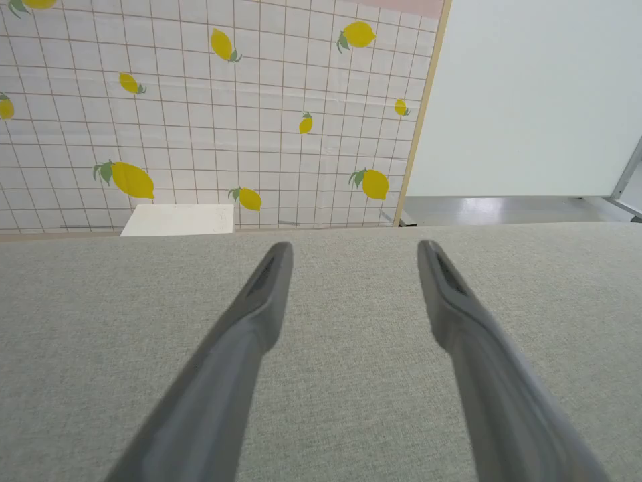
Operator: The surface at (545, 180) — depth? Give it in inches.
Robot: 48.2 inches
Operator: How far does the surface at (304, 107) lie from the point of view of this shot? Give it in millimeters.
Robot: 738 millimeters
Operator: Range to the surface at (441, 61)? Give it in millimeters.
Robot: 897 millimeters
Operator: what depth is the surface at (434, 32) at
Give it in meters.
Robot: 0.702 meters
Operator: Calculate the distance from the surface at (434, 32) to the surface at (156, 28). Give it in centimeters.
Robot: 58.1 centimeters
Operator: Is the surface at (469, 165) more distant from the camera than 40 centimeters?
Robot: yes
